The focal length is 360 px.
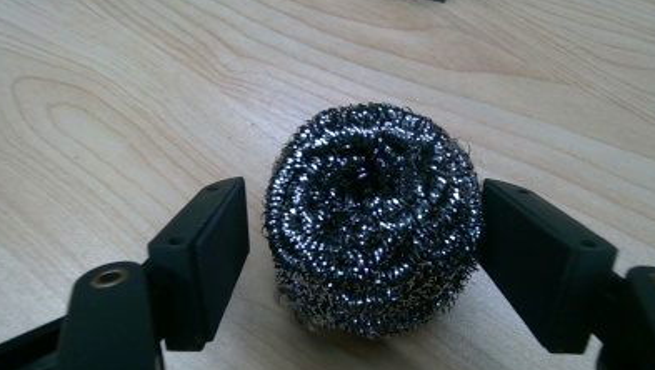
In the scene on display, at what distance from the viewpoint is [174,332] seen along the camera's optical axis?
7.1cm

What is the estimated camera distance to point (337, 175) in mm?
81

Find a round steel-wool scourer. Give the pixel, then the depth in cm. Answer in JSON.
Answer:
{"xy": [372, 217], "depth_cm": 7.7}

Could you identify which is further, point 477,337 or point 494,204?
point 477,337

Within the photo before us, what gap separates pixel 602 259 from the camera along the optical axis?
65 millimetres

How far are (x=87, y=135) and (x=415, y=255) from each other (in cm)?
13.1

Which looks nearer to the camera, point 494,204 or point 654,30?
point 494,204

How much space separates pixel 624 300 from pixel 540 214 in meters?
0.02

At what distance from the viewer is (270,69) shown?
15.1cm

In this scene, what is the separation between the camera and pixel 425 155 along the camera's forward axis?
8.1cm

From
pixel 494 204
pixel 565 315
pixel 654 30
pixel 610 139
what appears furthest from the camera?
pixel 654 30

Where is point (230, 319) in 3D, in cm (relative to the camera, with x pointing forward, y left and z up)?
(11.1, 3.0, -4.2)

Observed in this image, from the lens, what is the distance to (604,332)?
0.07m

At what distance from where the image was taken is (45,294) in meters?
0.12

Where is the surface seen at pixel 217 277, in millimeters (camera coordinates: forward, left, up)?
(77, 23, -20)

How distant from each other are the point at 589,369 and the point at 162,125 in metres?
0.17

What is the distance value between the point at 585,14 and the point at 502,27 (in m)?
0.04

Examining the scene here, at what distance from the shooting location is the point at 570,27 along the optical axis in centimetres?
16.0
